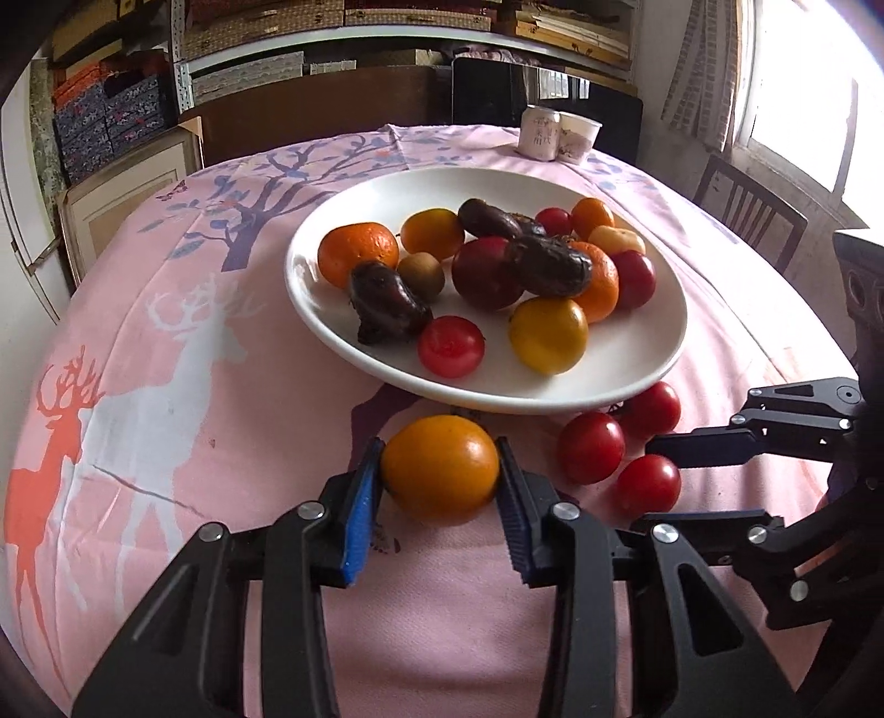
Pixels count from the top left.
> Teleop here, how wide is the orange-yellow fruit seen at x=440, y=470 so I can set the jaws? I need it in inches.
approx. 1.4 inches
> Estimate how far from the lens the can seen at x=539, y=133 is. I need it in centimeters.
approx. 42.1 centimeters
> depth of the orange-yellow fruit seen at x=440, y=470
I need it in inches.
approx. 3.7 inches
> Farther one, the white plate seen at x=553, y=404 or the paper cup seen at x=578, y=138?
the paper cup
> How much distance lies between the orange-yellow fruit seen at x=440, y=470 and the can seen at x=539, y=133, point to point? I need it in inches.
approx. 20.9 inches
